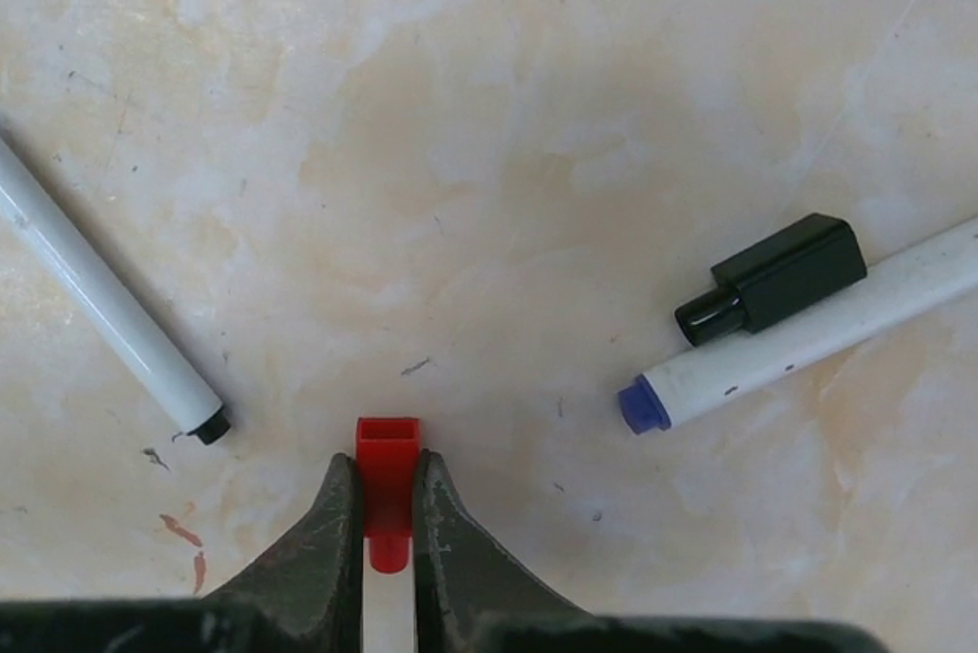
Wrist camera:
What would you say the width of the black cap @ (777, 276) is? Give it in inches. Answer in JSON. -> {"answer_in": 0.6}
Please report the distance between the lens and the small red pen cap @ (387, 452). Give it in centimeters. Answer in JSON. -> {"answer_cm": 13.7}
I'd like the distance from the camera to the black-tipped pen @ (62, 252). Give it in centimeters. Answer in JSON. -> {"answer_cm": 12.7}
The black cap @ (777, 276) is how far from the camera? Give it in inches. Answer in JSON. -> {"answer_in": 5.1}
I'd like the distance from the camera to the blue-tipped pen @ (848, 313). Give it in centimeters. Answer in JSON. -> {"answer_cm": 13.3}
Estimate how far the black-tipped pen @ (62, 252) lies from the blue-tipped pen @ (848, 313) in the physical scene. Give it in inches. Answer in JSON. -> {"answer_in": 6.0}
